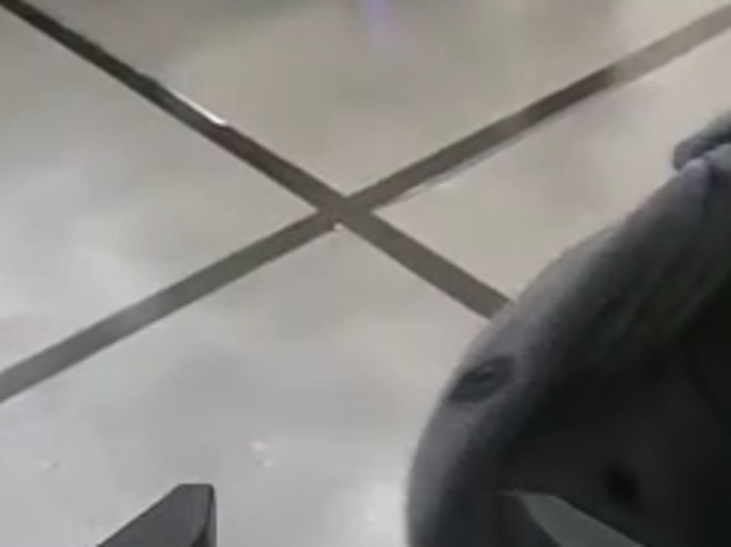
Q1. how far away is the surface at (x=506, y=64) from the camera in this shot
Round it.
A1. The distance from the camera to the surface at (x=506, y=64) is 248 centimeters.

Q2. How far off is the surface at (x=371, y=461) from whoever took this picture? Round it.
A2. Looking through the camera, the surface at (x=371, y=461) is about 145 centimeters away.

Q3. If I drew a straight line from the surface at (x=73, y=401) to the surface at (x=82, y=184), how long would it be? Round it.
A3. The straight-line distance between the surface at (x=73, y=401) and the surface at (x=82, y=184) is 69 centimeters.

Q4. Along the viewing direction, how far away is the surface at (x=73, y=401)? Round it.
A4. In this image, the depth of the surface at (x=73, y=401) is roughly 157 centimeters.

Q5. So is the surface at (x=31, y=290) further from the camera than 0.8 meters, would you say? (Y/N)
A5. Y

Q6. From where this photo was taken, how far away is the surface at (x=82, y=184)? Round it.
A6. Along the camera's viewing axis, the surface at (x=82, y=184) is 211 centimeters out.

